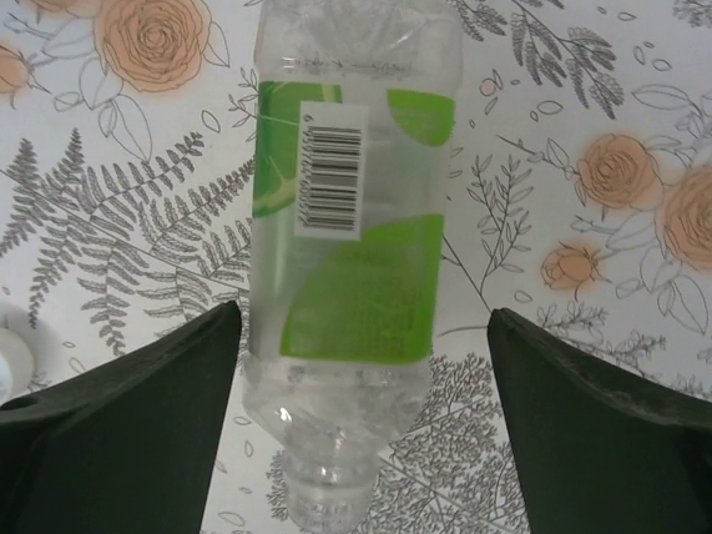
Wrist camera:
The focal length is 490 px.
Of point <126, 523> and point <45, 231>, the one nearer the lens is point <126, 523>.
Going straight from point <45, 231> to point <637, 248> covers 22.5 cm.
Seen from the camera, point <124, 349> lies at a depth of 19.4 cm.
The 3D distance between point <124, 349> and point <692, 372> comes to 22.4 cm.
